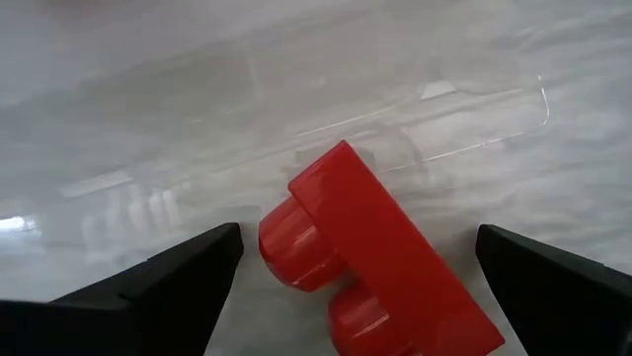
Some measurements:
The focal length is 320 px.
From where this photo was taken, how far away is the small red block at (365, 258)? Estimated at 8 cm.
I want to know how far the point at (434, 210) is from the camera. Around 11 cm.
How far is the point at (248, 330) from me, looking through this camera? The depth is 11 cm.
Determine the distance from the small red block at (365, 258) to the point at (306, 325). 4 cm or so.
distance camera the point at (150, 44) I'd estimate 11 cm.
